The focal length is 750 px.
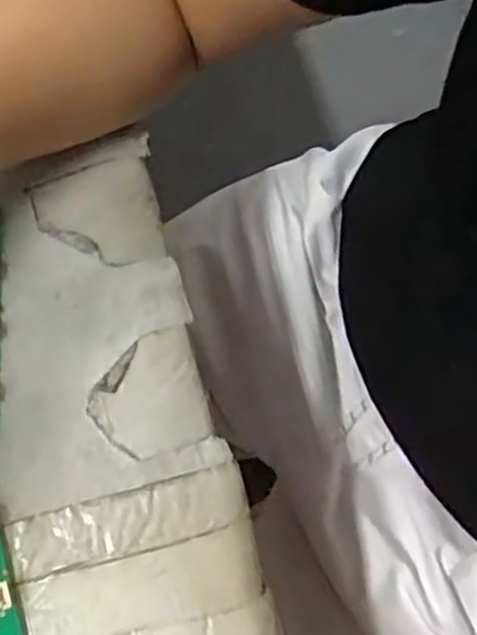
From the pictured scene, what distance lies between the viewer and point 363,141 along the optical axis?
61.2 cm

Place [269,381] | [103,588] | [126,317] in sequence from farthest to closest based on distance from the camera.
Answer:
[269,381] → [126,317] → [103,588]

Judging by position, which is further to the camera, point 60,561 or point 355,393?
point 355,393

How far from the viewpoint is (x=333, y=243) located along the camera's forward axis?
581 millimetres

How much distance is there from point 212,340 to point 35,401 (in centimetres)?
24.0

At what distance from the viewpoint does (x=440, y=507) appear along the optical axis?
0.529 metres

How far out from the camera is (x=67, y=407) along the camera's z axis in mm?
336

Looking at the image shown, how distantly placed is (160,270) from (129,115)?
3.13 inches

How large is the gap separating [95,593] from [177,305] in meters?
0.133

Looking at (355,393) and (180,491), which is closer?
(180,491)

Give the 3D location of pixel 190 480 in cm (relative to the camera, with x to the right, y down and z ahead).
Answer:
(-2.2, 7.1, 33.3)

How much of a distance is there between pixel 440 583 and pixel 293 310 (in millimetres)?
202

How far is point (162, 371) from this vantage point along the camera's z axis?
0.348 metres

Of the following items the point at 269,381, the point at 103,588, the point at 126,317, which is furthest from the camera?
the point at 269,381

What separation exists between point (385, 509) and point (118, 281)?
269 mm

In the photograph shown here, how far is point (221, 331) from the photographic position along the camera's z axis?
1.860ft

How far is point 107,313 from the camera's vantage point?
1.156 ft

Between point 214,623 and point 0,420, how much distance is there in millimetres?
126

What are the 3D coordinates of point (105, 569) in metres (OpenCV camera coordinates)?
(-0.057, 0.106, 0.318)

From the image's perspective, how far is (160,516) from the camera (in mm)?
326

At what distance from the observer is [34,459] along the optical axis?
1.079 feet

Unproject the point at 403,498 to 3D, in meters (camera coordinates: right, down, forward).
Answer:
(0.107, 0.121, 0.532)
